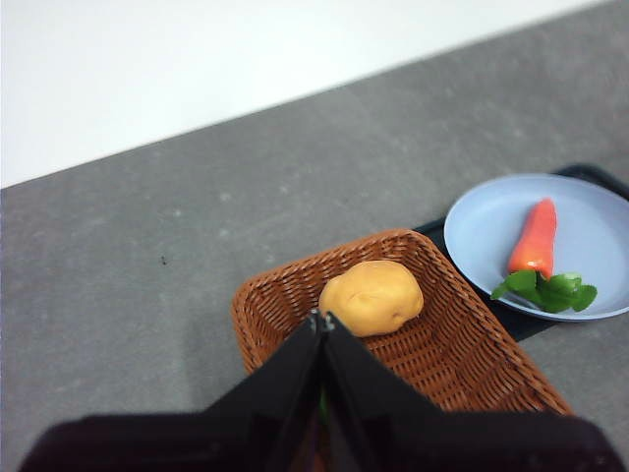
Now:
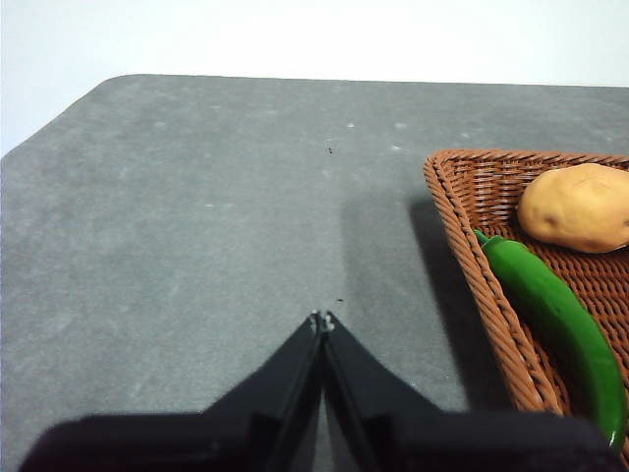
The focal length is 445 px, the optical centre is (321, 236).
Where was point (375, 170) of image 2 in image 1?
[209, 275]
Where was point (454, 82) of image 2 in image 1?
[269, 106]
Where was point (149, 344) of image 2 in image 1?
out of view
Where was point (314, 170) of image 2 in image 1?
[151, 297]
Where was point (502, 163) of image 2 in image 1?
[300, 274]
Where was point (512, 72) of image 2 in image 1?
[318, 81]
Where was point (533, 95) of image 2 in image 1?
[340, 104]
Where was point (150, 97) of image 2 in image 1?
out of view
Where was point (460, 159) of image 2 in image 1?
[264, 286]
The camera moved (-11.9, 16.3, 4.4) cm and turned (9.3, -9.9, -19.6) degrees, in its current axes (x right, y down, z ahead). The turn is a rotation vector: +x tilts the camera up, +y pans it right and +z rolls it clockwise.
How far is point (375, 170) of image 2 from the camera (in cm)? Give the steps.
Same point in image 1: (209, 275)
Lens distortion: small
Corrected for the turn = (209, 275) rotated by (-9.3, 9.9, 19.6) degrees = (267, 319)
Disparity in y = 319 - 170 = 149 px
Pixels from centre = 319 - 236 = 83 px
Depth = (focal length * move down - pixels from centre * move ahead) / disparity = (445 * 16.3 - 83 * 4.4) / 149 = (7253.5 - 365.2) / 149 = 6888.3 / 149 = 46.2 cm
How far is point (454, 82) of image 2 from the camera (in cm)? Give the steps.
Same point in image 1: (269, 106)
Lens distortion: small
Corrected for the turn = (269, 106) rotated by (-9.3, 9.9, 19.6) degrees = (378, 183)
Disparity in y = 183 - 82 = 101 px
Pixels from centre = 183 - 236 = -53 px
Depth = (focal length * move down - pixels from centre * move ahead) / disparity = (445 * 16.3 - (-53) * 4.4) / 101 = (7253.5 - (-233.2)) / 101 = 7486.7 / 101 = 74.1 cm
